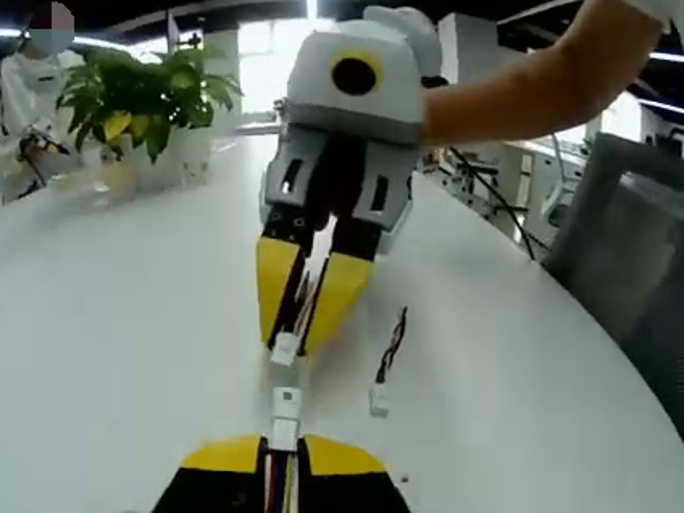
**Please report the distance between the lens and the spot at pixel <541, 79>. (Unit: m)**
0.271 metres from the camera.

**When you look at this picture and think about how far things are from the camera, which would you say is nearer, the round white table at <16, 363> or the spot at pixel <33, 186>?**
I'd say the round white table at <16, 363>.

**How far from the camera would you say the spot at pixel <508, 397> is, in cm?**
The depth is 16.3 centimetres.

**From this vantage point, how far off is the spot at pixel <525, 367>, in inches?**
Depth: 7.3 inches.

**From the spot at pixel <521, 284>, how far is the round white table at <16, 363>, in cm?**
approx 42.1 centimetres

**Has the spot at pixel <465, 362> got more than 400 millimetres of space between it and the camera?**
no

